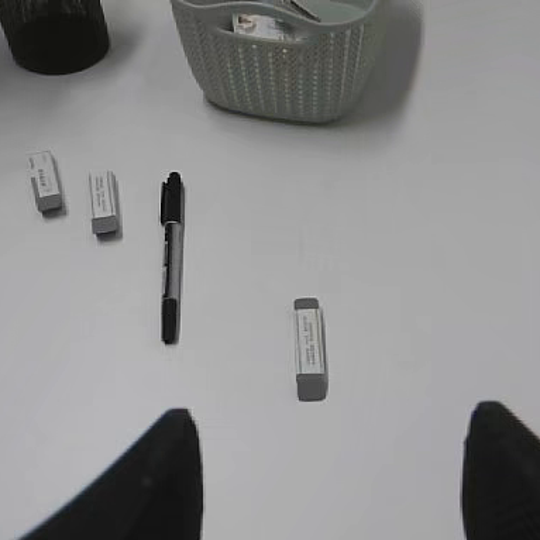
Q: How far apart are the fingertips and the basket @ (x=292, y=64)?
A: 15.9 inches.
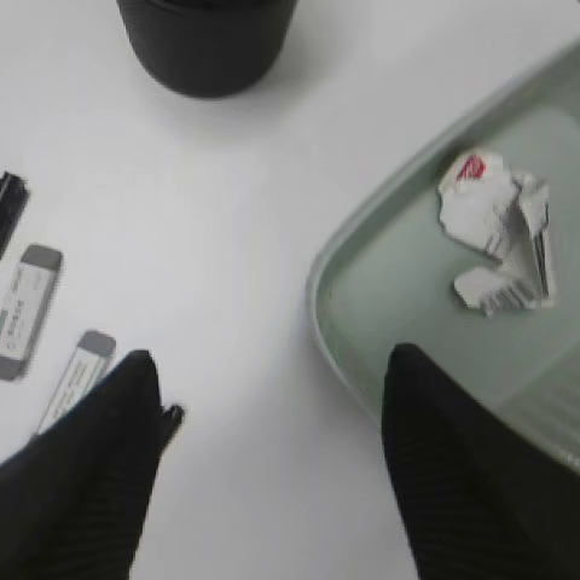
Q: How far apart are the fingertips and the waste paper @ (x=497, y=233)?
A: 8.5 inches.
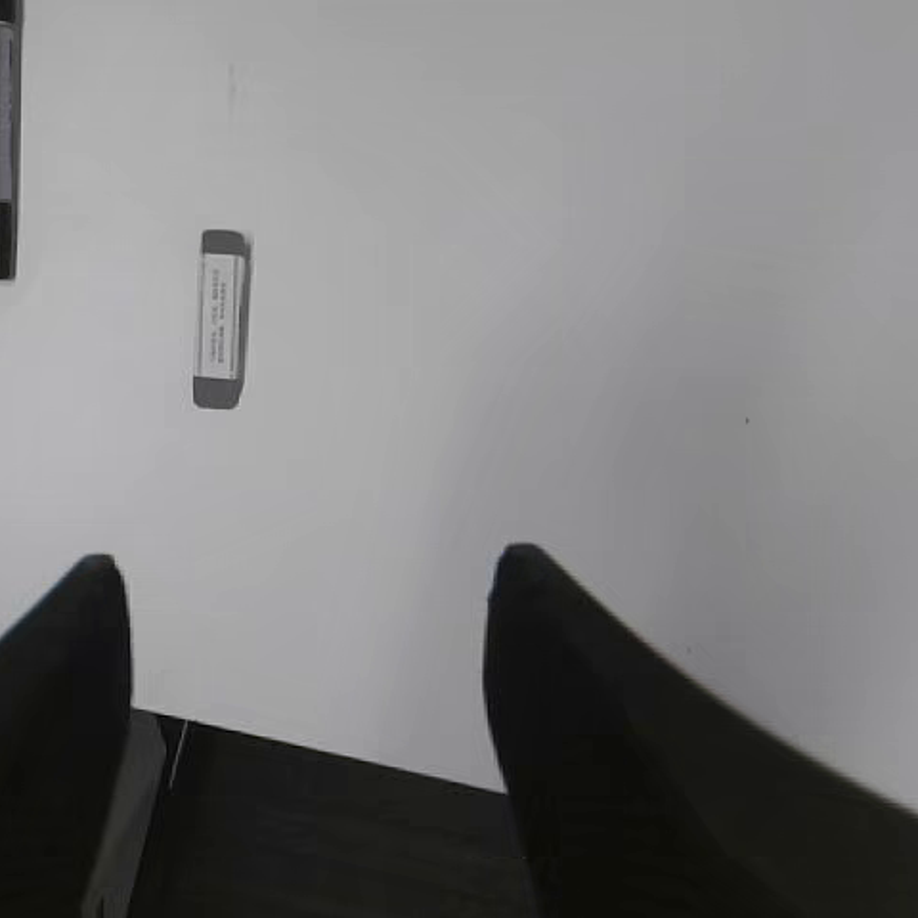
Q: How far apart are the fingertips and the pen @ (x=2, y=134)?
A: 10.9 inches.
